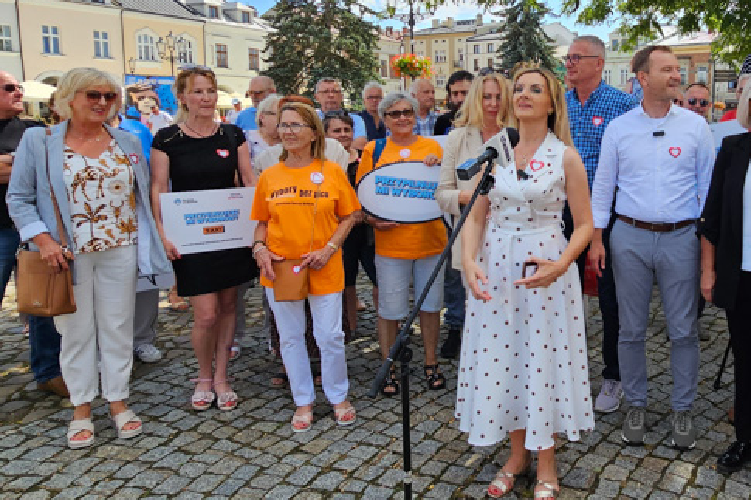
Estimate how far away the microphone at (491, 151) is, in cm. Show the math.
Opposite edges: (458, 178), (517, 130)
Physical span across the line of sight ≈ 35.5 cm
Apparent span = √((517 − 458)² + (178 − 130)²) = 76 px
Focal length ≈ 620 px
Depth = focal length × physical span / apparent span = 620 × 35.5 / 76 = 289.6 cm
